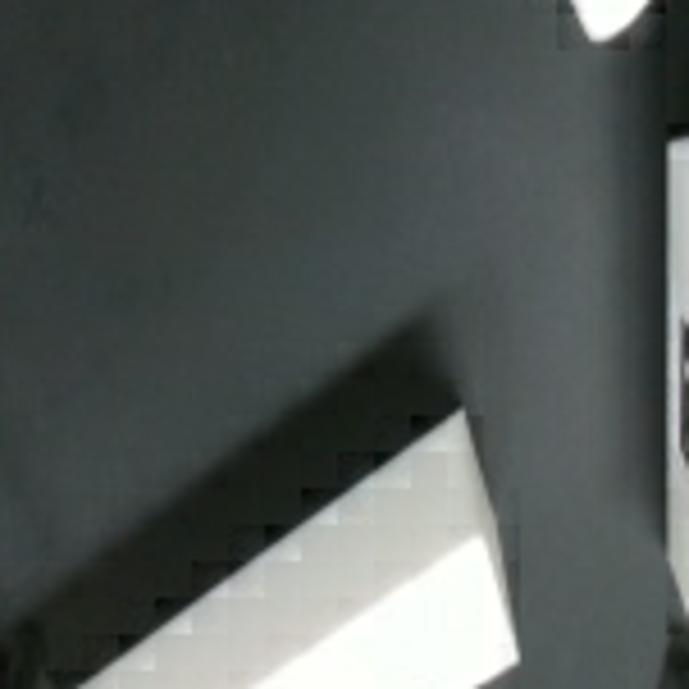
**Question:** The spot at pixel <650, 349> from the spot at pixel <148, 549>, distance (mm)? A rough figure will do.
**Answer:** I'd say 129 millimetres.

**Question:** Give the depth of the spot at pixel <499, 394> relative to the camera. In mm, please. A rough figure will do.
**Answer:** 179 millimetres.

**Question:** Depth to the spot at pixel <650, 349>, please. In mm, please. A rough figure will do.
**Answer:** Somewhere near 175 millimetres.

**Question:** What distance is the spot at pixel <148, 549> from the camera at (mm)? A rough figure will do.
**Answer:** Close to 191 millimetres.

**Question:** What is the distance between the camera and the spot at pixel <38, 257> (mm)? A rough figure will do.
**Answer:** The camera is 169 millimetres from the spot at pixel <38, 257>.

